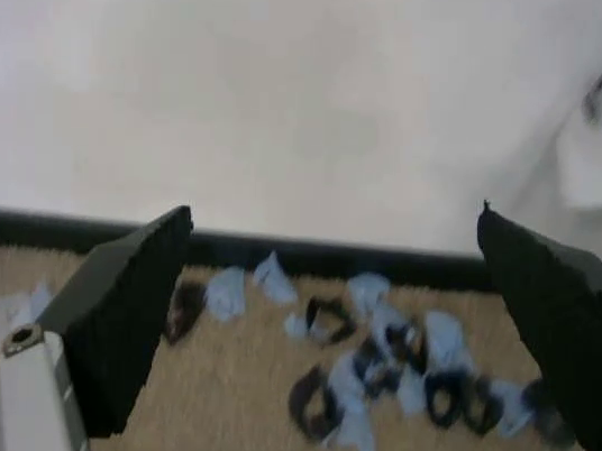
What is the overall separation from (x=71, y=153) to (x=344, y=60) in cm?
30.2

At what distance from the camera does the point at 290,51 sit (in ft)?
1.04

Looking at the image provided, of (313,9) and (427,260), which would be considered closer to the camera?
(313,9)

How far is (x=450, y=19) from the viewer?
293mm

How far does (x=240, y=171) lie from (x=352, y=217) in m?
0.14

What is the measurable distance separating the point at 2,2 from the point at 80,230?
209mm

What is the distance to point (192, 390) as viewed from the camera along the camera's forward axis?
403 millimetres

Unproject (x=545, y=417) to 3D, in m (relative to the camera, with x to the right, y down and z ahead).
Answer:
(0.276, 0.163, 0.408)

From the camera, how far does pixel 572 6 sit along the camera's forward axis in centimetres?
28.2

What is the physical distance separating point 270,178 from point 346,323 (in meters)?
0.16

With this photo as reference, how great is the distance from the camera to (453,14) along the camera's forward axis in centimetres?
29.1

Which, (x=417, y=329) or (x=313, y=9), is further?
(x=417, y=329)

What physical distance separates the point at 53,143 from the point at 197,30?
201 millimetres

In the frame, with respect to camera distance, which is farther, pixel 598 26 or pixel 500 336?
pixel 500 336

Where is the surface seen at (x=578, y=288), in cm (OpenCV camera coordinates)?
(6.5, 1.1, 8.5)

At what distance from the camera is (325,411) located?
0.40 meters

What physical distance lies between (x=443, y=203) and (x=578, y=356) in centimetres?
34.0

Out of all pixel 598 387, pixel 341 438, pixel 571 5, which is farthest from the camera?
pixel 341 438

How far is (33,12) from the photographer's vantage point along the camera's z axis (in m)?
0.31

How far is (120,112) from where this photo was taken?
0.36 meters

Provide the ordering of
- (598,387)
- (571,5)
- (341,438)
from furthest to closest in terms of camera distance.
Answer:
(341,438) > (571,5) > (598,387)

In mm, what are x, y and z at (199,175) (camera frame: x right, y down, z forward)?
(-113, -42, 404)

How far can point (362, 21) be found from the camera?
298mm
